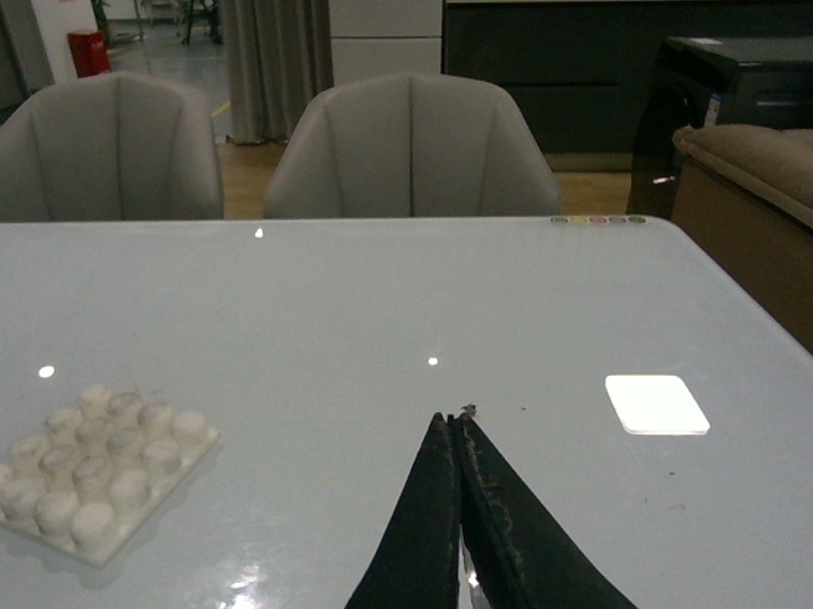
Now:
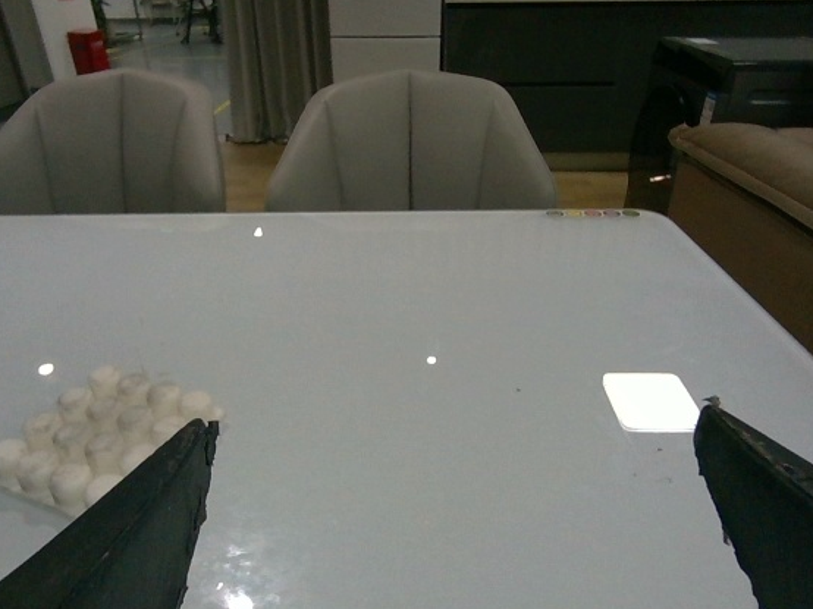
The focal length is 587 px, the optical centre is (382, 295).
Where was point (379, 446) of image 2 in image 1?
[379, 469]
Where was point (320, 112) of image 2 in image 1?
[319, 116]
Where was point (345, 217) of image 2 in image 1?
[345, 225]
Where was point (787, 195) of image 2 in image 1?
[794, 199]
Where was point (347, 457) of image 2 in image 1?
[345, 481]
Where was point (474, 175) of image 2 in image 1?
[476, 180]
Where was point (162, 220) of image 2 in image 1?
[158, 228]
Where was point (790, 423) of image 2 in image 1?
[806, 443]
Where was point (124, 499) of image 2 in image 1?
on the gripper
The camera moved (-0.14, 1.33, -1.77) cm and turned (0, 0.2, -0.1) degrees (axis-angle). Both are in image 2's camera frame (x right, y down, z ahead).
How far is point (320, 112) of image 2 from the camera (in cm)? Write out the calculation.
Same point in image 1: (319, 116)
Lens distortion: small
Corrected for the turn = (319, 116) rotated by (0, -0.2, 0.1) degrees = (317, 116)
Shift in y = 116 − 112 = 4 px, too small to triangulate
Estimated depth ≈ 96.7 cm
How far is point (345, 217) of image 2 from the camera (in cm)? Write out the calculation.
Same point in image 1: (345, 225)
Lens distortion: small
Corrected for the turn = (345, 225) rotated by (0, -0.2, 0.1) degrees = (343, 225)
Shift in y = 225 − 217 = 8 px, too small to triangulate
Estimated depth ≈ 88.0 cm
